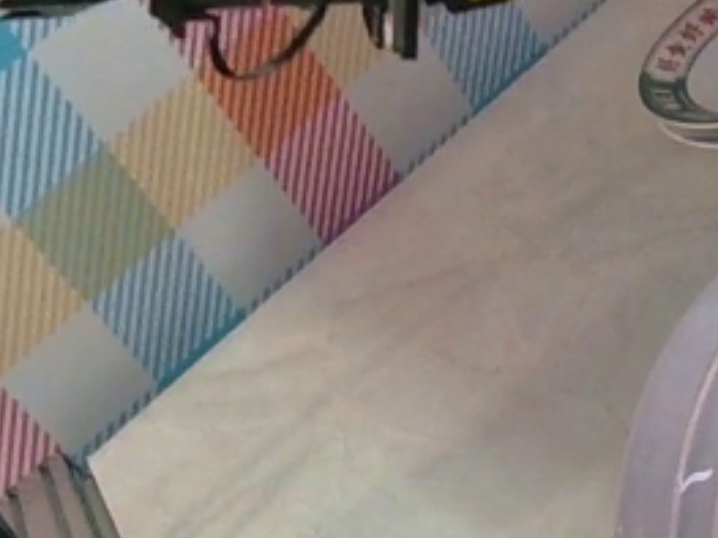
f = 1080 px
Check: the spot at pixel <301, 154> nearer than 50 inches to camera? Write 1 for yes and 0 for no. 1
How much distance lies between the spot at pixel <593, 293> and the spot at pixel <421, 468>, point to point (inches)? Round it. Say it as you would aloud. Five inches
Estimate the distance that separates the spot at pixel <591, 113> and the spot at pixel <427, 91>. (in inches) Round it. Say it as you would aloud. Eight inches
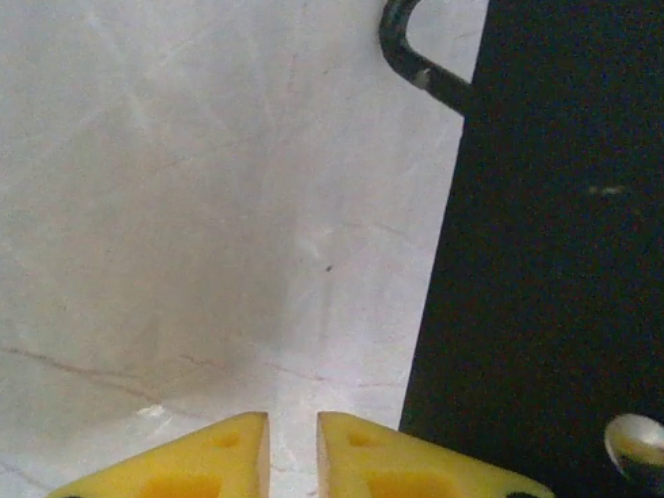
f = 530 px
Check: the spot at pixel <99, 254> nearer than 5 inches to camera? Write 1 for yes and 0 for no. 1
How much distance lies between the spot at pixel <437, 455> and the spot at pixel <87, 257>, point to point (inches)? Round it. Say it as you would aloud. Two inches
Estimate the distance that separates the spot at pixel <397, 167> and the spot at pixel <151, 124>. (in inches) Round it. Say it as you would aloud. Two inches
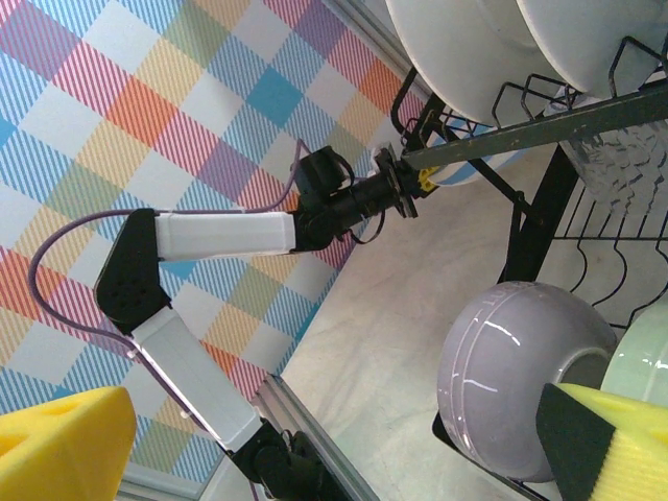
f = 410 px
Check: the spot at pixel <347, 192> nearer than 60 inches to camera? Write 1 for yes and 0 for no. 1
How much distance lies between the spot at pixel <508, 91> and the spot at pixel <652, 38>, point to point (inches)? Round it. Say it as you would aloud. Three inches
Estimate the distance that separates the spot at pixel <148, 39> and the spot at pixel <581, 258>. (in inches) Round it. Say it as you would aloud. Twenty-nine inches
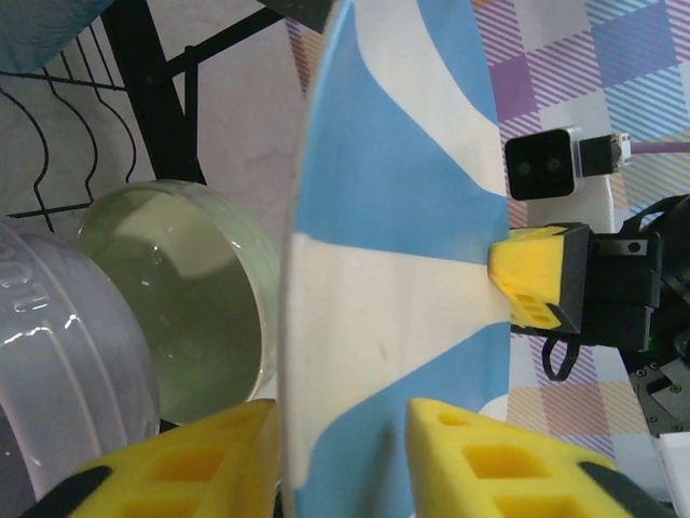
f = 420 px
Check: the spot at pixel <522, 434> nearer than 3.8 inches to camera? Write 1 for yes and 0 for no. 1
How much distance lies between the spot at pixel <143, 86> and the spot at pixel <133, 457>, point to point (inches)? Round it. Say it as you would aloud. Fourteen inches
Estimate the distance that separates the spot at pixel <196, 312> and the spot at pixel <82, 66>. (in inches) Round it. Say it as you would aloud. Eight inches
